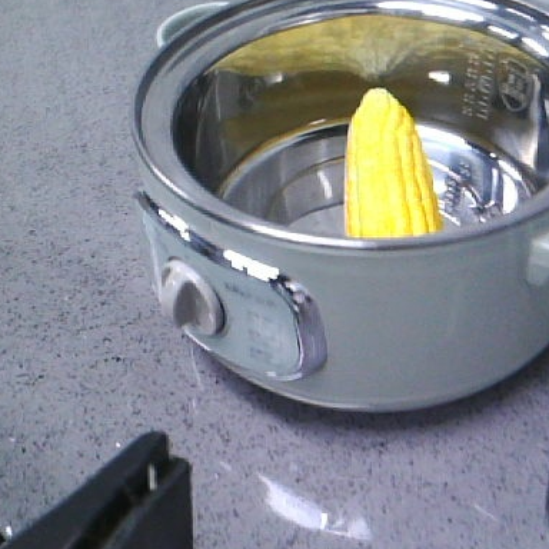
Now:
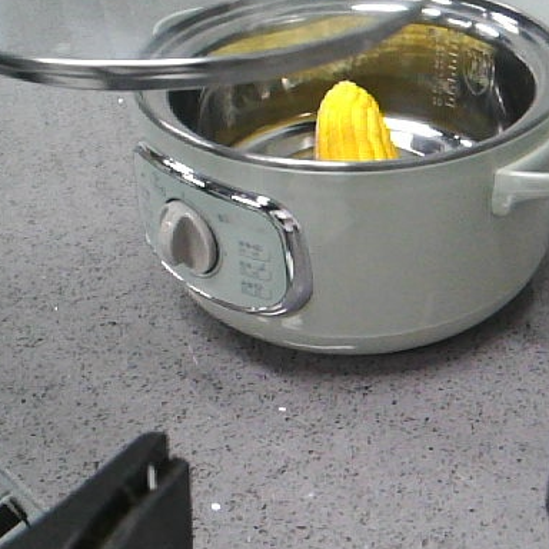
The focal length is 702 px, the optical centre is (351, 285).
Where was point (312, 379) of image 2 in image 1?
[324, 432]
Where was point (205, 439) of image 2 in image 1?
[211, 502]
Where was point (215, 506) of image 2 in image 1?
out of view
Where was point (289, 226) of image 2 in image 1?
[301, 298]
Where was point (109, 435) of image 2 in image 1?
hidden
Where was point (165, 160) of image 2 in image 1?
[166, 215]
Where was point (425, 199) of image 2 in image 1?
[452, 275]
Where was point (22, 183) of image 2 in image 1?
[22, 184]
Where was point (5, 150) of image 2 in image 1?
[4, 142]
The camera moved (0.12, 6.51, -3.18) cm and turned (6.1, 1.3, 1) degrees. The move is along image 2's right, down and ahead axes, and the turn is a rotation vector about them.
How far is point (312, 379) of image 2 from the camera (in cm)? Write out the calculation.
In image 1: (324, 432)
Lens distortion: small
Corrected for the turn = (324, 432) rotated by (-6.1, -1.3, -1) degrees = (310, 513)
Disparity in y = 513 - 379 = 134 px
Pixels from centre = 513 - 285 = 228 px
Depth = (focal length · move down - pixels from centre · move ahead) / disparity = (702 · 6.51 - 228 · (-3.18)) / 134 = (4570.02 - (-725.04)) / 134 = 5295.06 / 134 = 39.5 cm
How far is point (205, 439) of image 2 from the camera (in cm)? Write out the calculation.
In image 1: (211, 502)
Lens distortion: small
Corrected for the turn = (211, 502) rotated by (-6.1, -1.3, -1) degrees = (193, 591)
Disparity in y = 591 - 439 = 152 px
Pixels from centre = 591 - 285 = 306 px
Depth = (focal length · move down - pixels from centre · move ahead) / disparity = (702 · 6.51 - 306 · (-3.18)) / 152 = (4570.02 - (-973.08)) / 152 = 5543.1 / 152 = 36.5 cm
